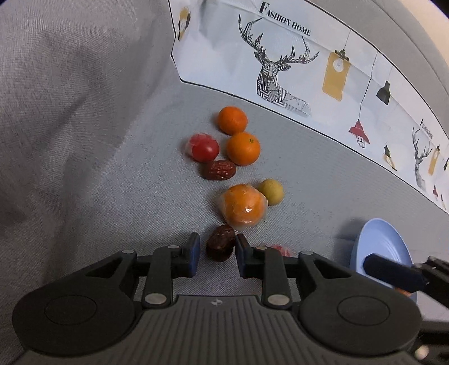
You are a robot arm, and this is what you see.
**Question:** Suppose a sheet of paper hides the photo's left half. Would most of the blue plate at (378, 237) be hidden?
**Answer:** no

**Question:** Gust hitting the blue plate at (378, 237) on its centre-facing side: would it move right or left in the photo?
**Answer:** right

